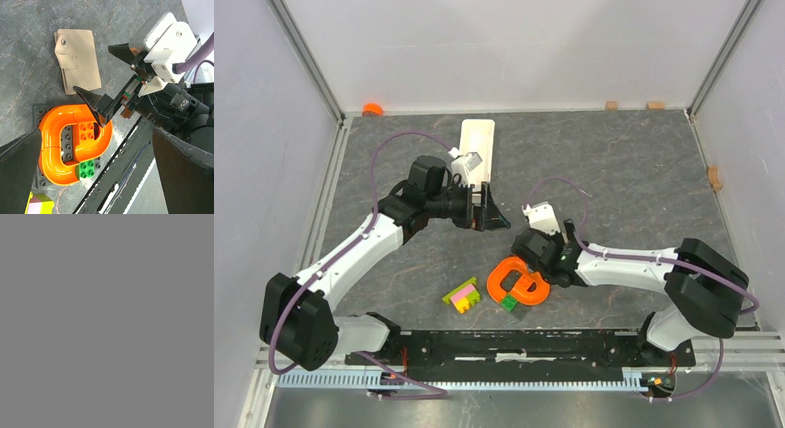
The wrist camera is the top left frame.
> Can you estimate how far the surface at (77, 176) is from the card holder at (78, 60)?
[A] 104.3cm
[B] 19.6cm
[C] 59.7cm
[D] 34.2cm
B
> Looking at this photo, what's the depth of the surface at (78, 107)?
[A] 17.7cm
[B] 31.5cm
B
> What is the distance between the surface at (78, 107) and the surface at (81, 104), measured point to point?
0.7cm.
